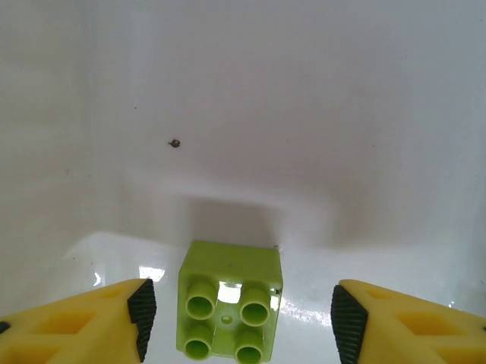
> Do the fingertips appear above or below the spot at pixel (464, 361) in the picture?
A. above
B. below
A.
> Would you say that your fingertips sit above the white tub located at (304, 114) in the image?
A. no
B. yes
A.
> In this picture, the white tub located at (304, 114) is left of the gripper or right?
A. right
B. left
A.
